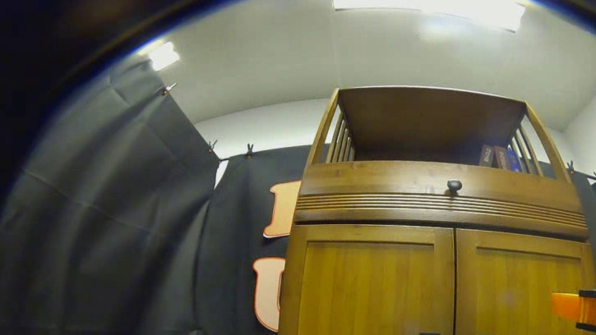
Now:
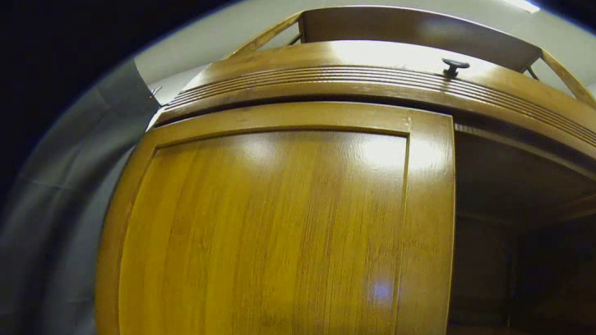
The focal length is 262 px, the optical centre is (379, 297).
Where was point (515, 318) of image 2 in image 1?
hidden
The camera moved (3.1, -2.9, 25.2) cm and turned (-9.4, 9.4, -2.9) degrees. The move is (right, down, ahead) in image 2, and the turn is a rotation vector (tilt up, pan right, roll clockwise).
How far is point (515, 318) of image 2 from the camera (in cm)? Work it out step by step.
Same point in image 1: hidden, so can't triangulate
Estimated depth ≈ 47.5 cm
